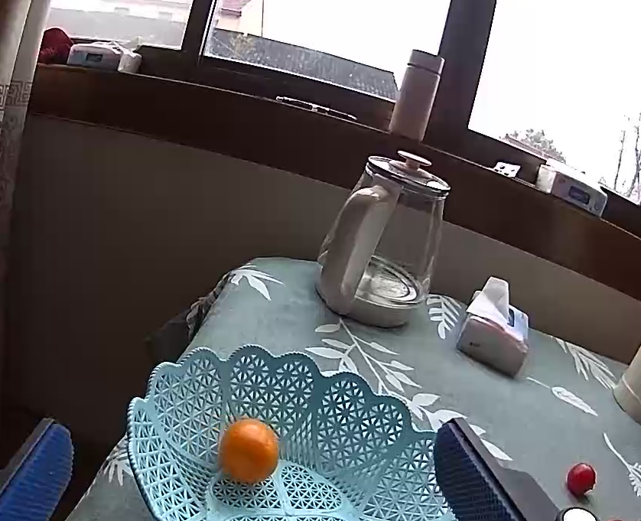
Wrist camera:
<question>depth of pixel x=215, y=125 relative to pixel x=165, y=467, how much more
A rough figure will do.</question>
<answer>571 mm</answer>
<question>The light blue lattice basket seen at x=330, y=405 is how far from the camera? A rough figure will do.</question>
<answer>340 mm</answer>
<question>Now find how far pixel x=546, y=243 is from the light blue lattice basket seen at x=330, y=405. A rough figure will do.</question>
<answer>642 mm</answer>
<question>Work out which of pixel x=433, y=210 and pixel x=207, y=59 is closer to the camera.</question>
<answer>pixel x=433, y=210</answer>
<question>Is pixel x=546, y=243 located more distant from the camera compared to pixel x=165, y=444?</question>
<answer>yes</answer>
